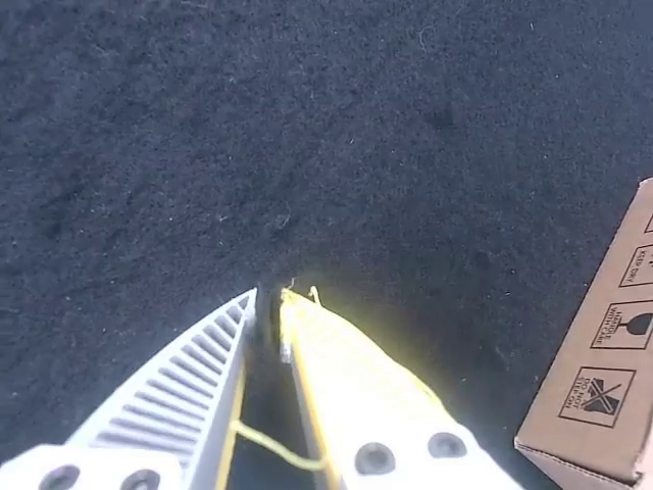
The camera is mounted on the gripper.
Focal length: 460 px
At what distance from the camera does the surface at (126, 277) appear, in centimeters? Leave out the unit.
15.4
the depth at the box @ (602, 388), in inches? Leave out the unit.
6.4
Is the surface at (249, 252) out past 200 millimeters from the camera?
No
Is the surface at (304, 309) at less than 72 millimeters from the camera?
No
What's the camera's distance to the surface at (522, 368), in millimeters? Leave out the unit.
189
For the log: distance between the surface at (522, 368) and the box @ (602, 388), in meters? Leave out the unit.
0.031
